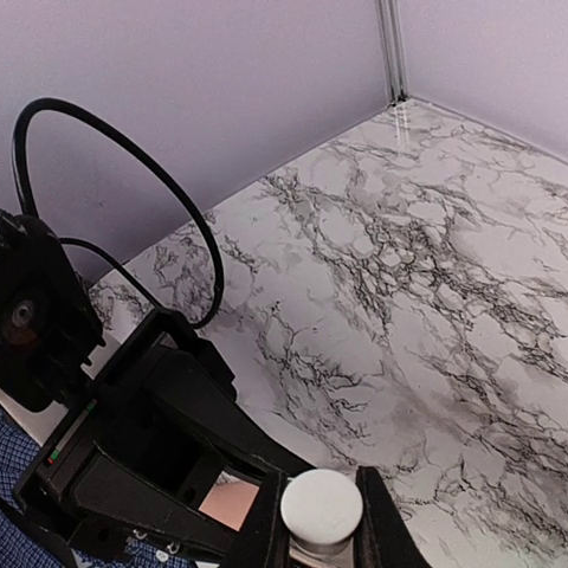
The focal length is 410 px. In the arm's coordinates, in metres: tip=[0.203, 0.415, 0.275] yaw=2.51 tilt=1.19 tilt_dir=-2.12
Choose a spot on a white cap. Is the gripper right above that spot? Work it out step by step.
White cap: pixel (321, 503)
Where the gripper would land: (386, 549)
Error right in the image ≈ 0.004 m
Error up in the image ≈ -0.008 m (as if seen from straight overhead; perspective puts the point's pixel above the landing spot)
Image right, in the arm's axes = (cos(yaw), sin(yaw)) = (cos(2.51), sin(2.51)) = (-0.807, 0.590)
Image up, in the arm's axes = (-sin(yaw), cos(yaw)) = (-0.590, -0.807)
Move = error right · image right + error up · image up = 0.004 · (-0.807, 0.590) + (-0.008) · (-0.590, -0.807) = (0.001, 0.009) m
New position = tip + move = (0.203, 0.415) + (0.001, 0.009) = (0.204, 0.424) m
Length of the move = √(0.001² + 0.009²) = 0.009 m
Lined up (within 0.02 m)? 0.009 < 0.02, so yes
